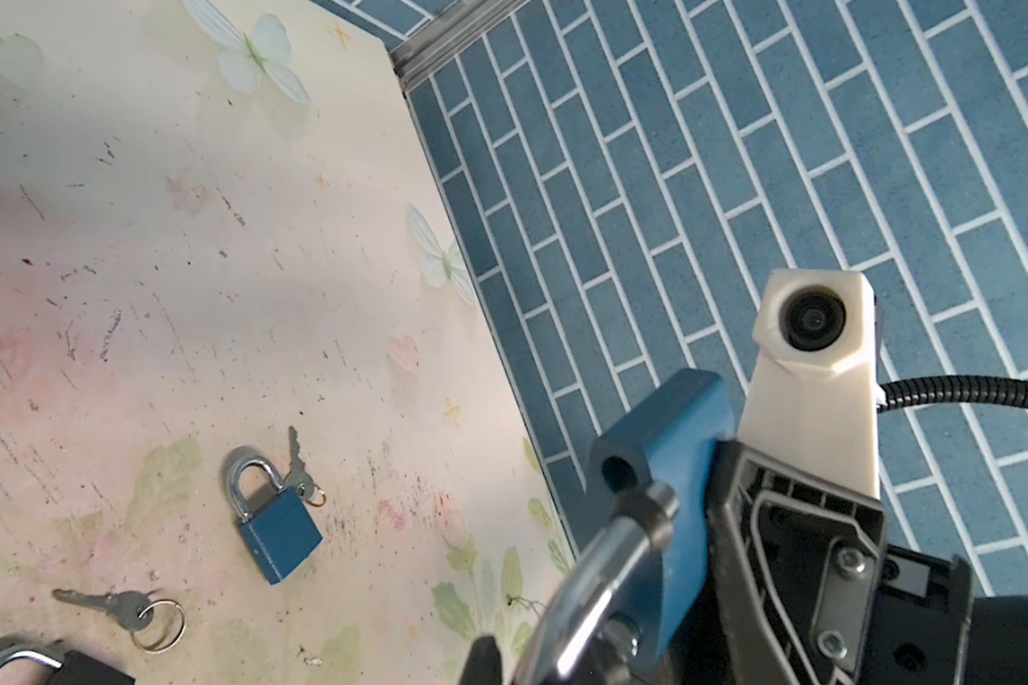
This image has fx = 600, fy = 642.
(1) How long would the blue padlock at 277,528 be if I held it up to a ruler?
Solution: 6.5 cm
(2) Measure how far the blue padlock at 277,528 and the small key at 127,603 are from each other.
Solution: 7.6 cm
